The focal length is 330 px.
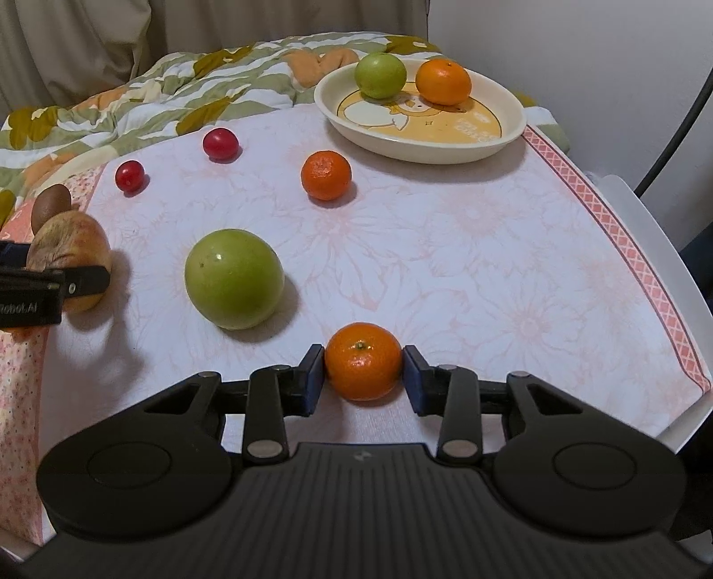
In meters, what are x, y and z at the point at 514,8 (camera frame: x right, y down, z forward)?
(0.433, -0.753, 0.636)

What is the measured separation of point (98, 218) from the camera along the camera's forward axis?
9.40 inches

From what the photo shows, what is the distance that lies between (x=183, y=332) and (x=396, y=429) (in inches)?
5.25

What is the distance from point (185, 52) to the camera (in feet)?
3.23

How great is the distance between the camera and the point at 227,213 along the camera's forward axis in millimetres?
232

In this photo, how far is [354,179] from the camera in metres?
0.25

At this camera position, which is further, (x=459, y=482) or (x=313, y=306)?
(x=313, y=306)

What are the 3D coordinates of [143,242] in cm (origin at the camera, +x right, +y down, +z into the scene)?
(-17.0, -2.4, 21.9)

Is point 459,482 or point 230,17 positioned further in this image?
point 230,17

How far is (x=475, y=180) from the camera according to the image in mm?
251

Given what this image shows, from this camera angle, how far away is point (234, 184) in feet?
0.83

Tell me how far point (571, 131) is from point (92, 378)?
3.187 ft

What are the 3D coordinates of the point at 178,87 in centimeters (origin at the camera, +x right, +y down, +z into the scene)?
(-58.4, -59.9, 82.6)

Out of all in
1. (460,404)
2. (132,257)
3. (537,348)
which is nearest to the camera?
(460,404)

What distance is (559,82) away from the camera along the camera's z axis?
632mm

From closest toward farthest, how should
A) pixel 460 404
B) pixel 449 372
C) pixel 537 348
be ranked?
1. pixel 460 404
2. pixel 449 372
3. pixel 537 348

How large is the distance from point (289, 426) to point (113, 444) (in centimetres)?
11.2

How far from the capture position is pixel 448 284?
196 millimetres

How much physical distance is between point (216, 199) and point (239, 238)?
110 millimetres

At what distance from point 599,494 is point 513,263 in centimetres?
18.5

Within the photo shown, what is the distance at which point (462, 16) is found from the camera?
868 millimetres

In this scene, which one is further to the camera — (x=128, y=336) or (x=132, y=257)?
(x=132, y=257)

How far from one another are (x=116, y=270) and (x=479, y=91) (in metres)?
0.39
